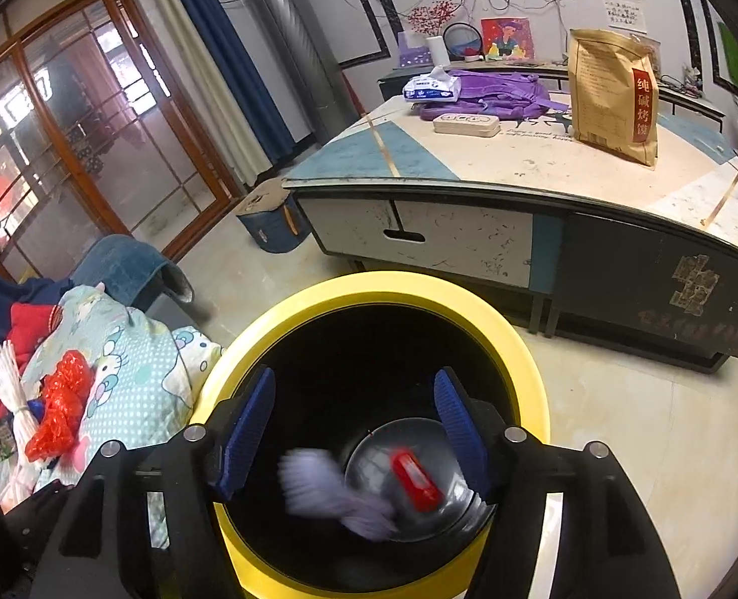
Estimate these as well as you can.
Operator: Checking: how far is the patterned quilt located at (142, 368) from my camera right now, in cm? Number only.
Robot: 20.1
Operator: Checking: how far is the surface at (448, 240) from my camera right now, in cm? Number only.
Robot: 61.4
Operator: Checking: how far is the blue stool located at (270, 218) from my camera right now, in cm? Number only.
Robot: 116.2
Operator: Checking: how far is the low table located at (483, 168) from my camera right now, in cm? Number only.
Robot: 48.7
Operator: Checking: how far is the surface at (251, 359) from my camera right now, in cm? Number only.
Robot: 26.4
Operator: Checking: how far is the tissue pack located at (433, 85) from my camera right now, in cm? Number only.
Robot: 67.5
